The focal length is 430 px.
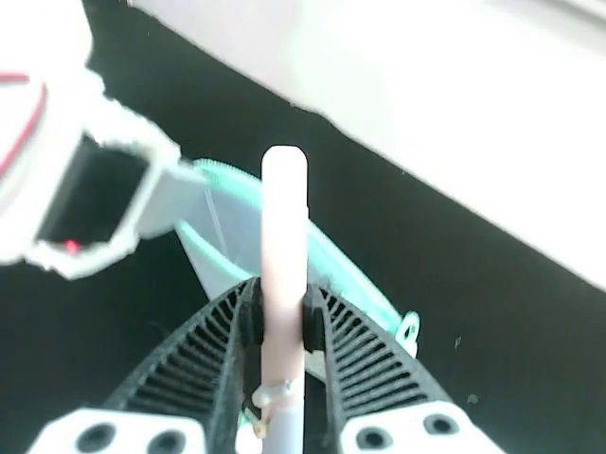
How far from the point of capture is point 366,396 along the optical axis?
0.09 m

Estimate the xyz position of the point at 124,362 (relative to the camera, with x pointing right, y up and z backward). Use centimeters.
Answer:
(-14.8, -11.8, -36.2)

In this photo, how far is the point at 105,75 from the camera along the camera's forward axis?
55.9 cm

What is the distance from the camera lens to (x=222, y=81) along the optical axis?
23.94 inches

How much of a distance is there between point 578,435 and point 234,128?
487 mm

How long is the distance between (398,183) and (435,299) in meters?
0.16

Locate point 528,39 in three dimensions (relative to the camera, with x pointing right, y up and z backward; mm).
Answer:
(189, 152, -358)

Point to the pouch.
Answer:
(331, 256)

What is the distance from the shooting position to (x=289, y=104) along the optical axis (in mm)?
613

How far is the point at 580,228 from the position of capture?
1.439ft

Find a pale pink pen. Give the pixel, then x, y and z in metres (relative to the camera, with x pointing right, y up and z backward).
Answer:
(284,256), at (-0.005, -0.010, -0.126)

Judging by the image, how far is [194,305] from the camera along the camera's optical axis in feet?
1.32

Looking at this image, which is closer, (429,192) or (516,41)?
(516,41)

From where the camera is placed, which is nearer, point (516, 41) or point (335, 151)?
point (516, 41)

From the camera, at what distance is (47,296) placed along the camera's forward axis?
1.280ft

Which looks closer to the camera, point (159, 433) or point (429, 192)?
point (159, 433)

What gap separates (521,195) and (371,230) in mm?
159

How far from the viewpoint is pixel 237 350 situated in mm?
105
